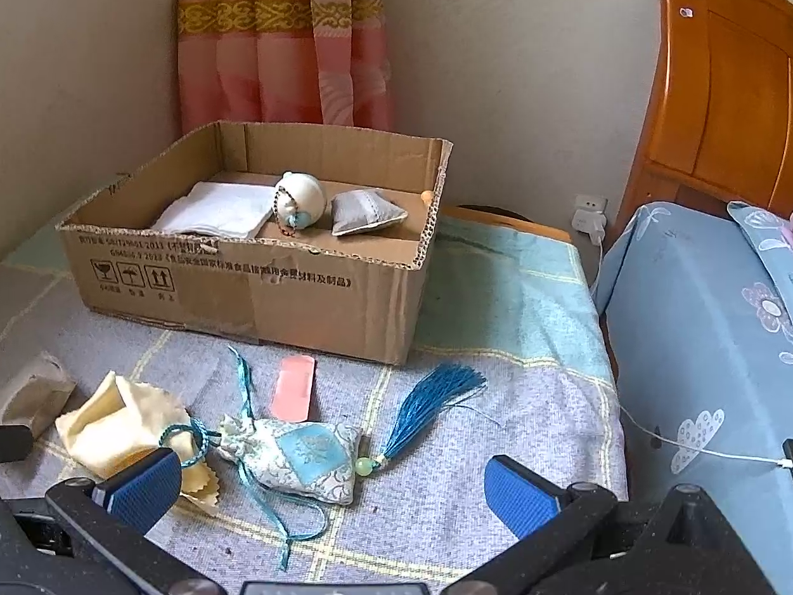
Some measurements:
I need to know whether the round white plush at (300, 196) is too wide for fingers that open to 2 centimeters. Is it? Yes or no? Yes
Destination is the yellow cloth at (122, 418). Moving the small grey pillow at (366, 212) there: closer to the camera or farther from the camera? Closer
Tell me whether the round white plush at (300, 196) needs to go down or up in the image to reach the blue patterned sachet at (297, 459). Down
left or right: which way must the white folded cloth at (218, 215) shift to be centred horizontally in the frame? Right
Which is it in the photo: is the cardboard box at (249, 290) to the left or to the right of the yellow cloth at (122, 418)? Right
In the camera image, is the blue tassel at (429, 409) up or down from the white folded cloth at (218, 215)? Down
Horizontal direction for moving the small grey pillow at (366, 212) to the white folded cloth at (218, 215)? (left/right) Left
